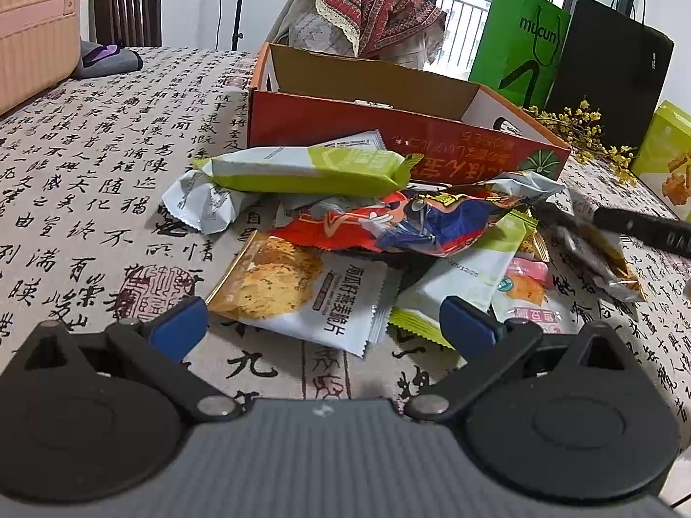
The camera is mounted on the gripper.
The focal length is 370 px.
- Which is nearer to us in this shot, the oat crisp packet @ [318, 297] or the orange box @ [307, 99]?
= oat crisp packet
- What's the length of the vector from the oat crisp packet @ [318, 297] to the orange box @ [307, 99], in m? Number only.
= 0.157
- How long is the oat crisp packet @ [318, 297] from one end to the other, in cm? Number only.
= 8.7
